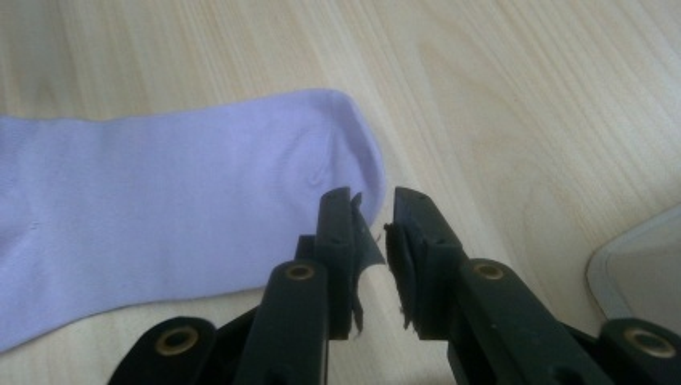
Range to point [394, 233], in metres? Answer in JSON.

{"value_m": 0.092}

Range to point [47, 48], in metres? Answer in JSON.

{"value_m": 0.167}

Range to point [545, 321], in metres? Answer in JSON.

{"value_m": 0.056}

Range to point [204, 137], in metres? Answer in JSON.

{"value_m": 0.157}

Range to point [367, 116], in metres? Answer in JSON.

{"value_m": 0.164}

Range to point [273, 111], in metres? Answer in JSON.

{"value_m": 0.162}

